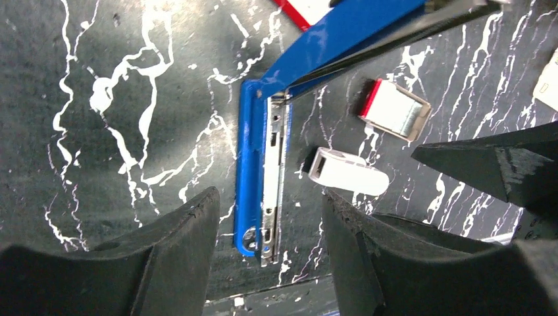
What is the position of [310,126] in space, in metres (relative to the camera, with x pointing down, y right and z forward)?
(-0.029, 0.031, 0.242)

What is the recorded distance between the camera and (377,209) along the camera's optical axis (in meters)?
0.32

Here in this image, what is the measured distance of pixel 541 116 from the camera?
406 millimetres

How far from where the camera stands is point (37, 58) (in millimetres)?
151

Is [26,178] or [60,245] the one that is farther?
[60,245]

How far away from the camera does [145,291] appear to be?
0.07 meters

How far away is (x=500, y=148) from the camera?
0.550 ft

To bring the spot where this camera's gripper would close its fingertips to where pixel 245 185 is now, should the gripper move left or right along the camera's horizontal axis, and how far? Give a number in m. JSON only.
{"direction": "left", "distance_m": 0.020}

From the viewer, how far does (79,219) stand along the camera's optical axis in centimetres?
19.0

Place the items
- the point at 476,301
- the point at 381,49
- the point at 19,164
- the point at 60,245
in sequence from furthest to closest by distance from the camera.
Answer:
the point at 60,245, the point at 19,164, the point at 381,49, the point at 476,301

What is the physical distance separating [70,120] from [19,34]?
48 millimetres

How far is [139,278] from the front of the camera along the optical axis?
6.1 cm

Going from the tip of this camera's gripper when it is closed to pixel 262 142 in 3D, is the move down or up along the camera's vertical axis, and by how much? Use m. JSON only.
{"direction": "up", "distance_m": 0.030}

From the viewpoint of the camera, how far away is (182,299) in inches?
3.56

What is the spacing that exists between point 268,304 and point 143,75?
0.26 metres

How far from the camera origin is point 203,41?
0.18 m

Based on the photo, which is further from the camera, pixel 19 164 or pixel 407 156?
pixel 407 156

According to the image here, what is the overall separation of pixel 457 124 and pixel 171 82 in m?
0.32

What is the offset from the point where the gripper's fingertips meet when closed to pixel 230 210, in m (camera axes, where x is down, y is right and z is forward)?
(0.024, -0.034, 0.089)

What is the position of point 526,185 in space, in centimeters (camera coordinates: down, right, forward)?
(1.5, 15.8, 17.5)

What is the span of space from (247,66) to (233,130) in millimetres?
47

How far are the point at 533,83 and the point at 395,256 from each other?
1.478 feet

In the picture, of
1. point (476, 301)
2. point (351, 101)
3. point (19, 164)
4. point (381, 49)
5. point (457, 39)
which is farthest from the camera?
point (457, 39)

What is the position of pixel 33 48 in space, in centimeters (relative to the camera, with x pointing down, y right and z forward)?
(-6.0, -12.8, 14.9)

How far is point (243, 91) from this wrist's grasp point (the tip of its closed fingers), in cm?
8.7

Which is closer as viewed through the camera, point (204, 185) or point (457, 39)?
point (204, 185)

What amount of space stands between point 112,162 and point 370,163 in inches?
9.02
